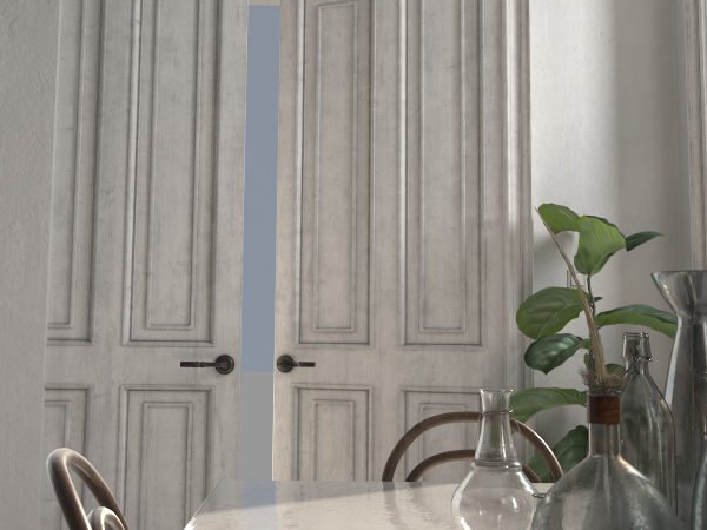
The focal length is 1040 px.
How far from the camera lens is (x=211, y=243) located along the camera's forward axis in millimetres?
4291

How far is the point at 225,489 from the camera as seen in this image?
2.07 metres

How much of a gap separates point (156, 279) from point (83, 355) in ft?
1.38

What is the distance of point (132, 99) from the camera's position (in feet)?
14.1

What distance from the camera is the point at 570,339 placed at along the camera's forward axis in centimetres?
383

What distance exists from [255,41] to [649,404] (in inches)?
1718

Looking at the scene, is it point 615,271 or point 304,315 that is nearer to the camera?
point 615,271

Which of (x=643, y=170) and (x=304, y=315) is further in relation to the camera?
(x=304, y=315)

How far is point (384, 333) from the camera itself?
14.6 feet

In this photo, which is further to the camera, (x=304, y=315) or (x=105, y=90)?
(x=304, y=315)

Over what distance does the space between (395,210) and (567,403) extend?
1.12m

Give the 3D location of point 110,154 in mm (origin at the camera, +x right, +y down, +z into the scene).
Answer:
(-1007, -456, 4286)

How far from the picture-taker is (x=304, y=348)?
459 centimetres

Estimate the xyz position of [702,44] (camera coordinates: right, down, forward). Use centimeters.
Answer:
(135, -85, 403)

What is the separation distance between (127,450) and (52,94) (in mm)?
1491

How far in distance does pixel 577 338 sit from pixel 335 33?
179cm

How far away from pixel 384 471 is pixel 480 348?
2.06 metres

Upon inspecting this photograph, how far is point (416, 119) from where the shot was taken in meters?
4.50

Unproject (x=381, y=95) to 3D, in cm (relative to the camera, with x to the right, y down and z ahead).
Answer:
(12, -74, 455)

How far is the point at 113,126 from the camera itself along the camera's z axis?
429 centimetres

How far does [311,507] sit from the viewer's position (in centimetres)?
185
